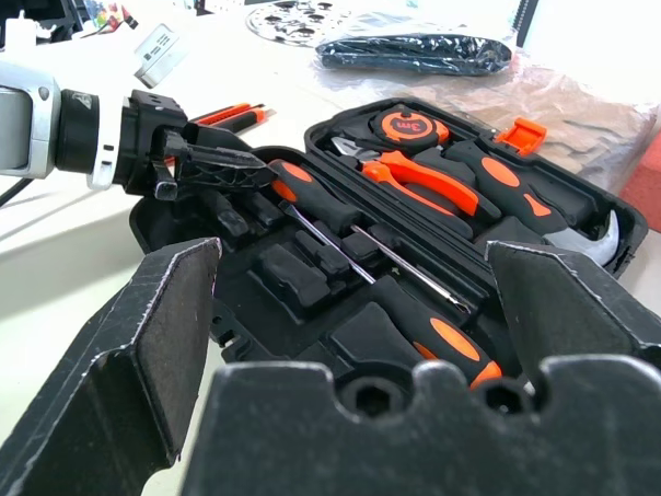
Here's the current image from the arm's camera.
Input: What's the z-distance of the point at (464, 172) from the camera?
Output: 355 millimeters
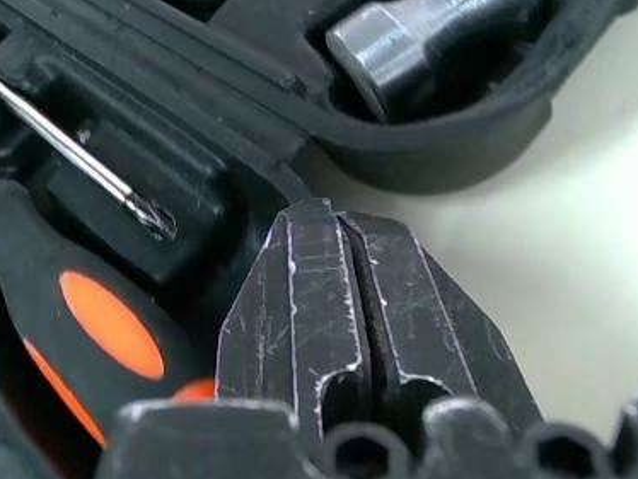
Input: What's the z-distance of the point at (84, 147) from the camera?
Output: 130 millimeters
